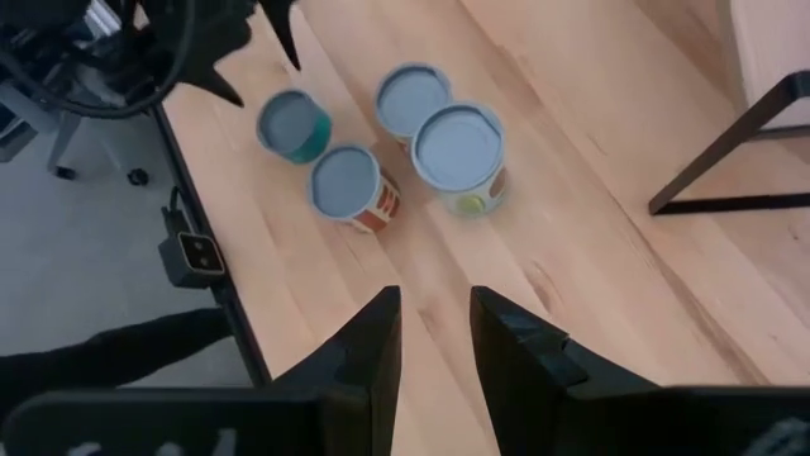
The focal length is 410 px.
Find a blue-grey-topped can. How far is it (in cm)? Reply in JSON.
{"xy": [294, 124], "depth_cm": 38.9}
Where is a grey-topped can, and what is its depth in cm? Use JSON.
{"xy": [414, 93], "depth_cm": 33.2}
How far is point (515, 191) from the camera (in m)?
0.347
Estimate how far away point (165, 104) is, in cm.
48.0
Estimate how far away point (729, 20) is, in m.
0.191
